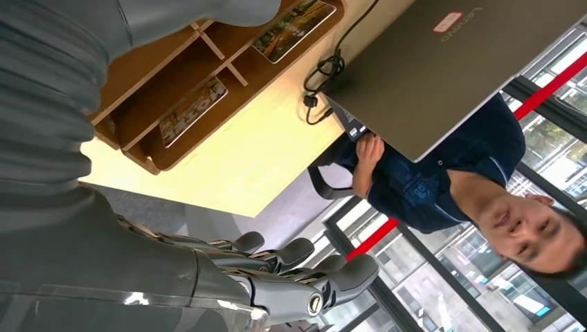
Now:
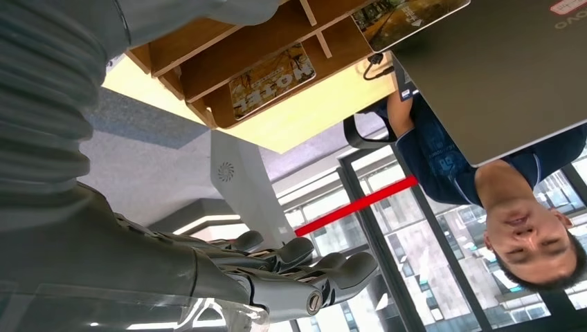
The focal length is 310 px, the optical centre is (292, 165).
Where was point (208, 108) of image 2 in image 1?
[149, 158]
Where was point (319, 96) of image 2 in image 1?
[274, 150]
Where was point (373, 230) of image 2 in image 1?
[378, 287]
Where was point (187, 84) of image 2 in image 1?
[120, 133]
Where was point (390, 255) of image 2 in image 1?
[404, 310]
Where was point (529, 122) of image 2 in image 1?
[448, 113]
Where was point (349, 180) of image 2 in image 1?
[339, 241]
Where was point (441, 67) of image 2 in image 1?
[368, 94]
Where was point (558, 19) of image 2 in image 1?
[441, 35]
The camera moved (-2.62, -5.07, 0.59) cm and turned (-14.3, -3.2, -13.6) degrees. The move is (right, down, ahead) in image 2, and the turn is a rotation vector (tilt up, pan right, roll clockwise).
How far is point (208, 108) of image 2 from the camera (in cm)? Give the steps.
Same point in image 1: (149, 158)
Lens distortion: small
With the camera's turn undone = (149, 158) rotated by (14.3, 3.2, 13.6) degrees = (178, 47)
Parallax in y = 47 - 108 = -61 px
Pixels from centre = 47 - 165 = -118 px
Depth = (focal length * move down - pixels from centre * move ahead) / parallax = (310 * (-5.07) - (-118) * 0.59) / (-61) = (-1571.7 - (-69.62)) / (-61) = -1502.08 / (-61) = 24.6 cm
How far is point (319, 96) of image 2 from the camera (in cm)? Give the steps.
Same point in image 1: (274, 150)
Lens distortion: small
With the camera's turn undone = (274, 150) rotated by (14.3, 3.2, 13.6) degrees = (305, 69)
Parallax in y = 69 - 96 = -27 px
Pixels from centre = 69 - 165 = -96 px
Depth = (focal length * move down - pixels from centre * move ahead) / parallax = (310 * (-5.07) - (-96) * 0.59) / (-27) = (-1571.7 - (-56.64)) / (-27) = -1515.06 / (-27) = 56.1 cm
